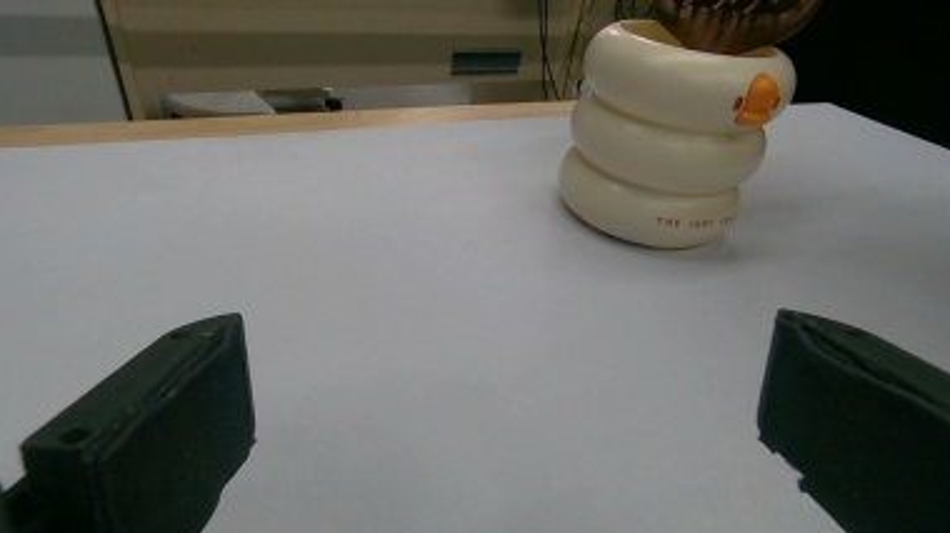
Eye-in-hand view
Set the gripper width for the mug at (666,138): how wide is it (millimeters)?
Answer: 99 millimeters.
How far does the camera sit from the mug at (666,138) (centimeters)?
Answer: 25.8 centimeters.
